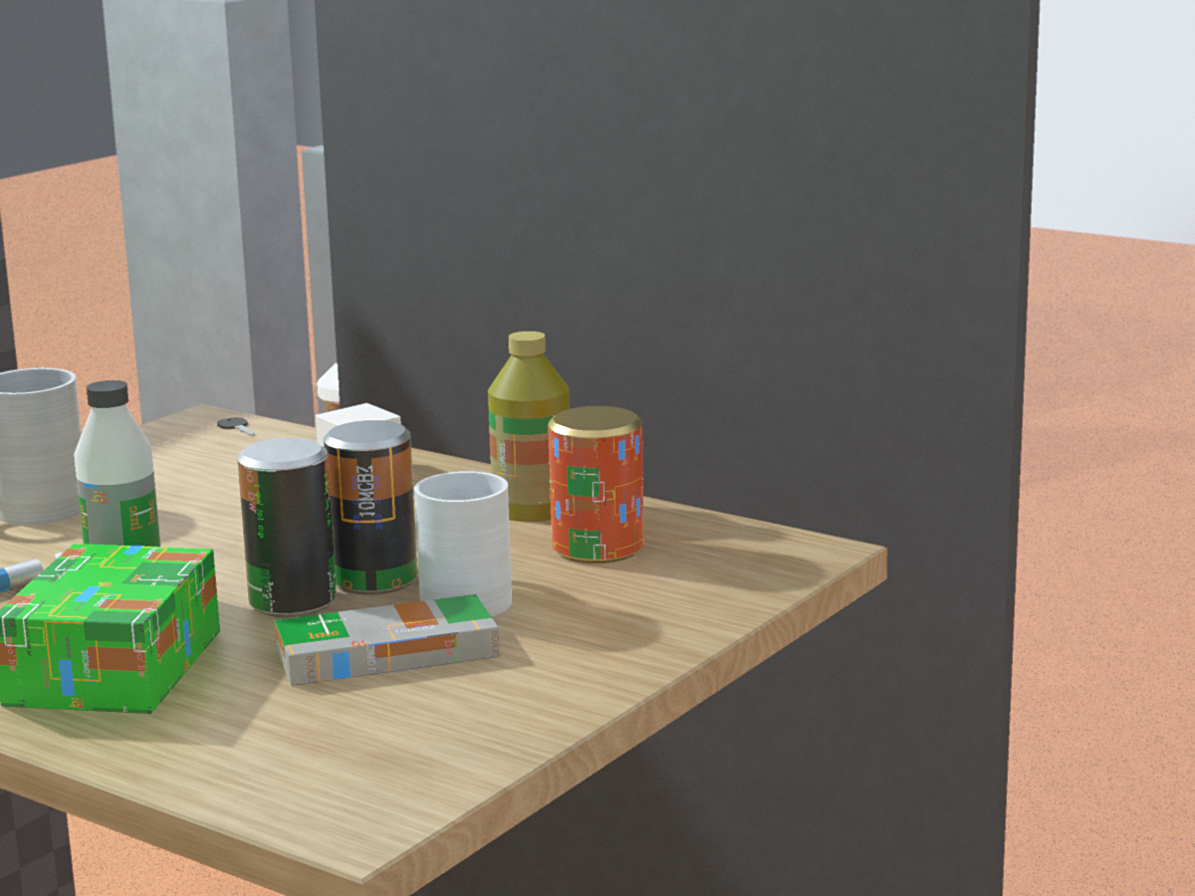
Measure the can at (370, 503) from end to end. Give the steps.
Physical size ≈ 13.3 cm
Edges: (366, 420), (375, 594)
Size in pixels = √((375 - 366)² + (594 - 420)²) = 174 px
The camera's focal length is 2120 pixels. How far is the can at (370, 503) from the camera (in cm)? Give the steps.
Depth = focal length · physical size / size in pixels = 2120 · 13.3 / 174 = 162.0 cm
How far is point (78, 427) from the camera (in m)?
1.797
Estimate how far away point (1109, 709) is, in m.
3.028
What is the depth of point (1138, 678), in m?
3.127
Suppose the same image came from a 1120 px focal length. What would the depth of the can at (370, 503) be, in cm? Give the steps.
Depth = focal length · physical size / size in pixels = 1120 · 13.3 / 174 = 85.6 cm
